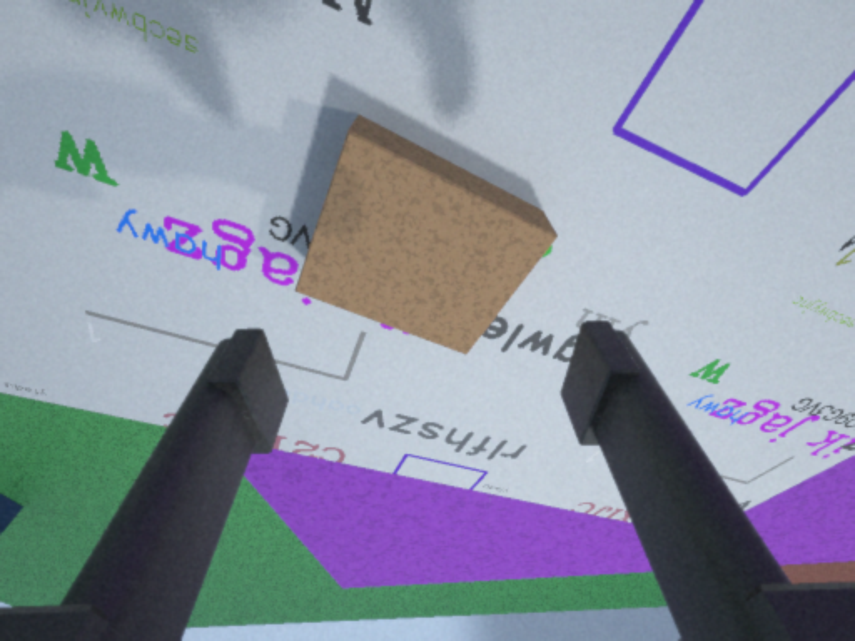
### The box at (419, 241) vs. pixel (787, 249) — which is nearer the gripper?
the box at (419, 241)

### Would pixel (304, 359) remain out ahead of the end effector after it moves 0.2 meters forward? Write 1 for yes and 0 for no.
0

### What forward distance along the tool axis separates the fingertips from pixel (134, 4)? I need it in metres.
~0.100 meters

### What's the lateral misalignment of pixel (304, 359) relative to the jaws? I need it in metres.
left: 0.072 meters

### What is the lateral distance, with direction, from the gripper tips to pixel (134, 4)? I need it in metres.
left: 0.095 meters

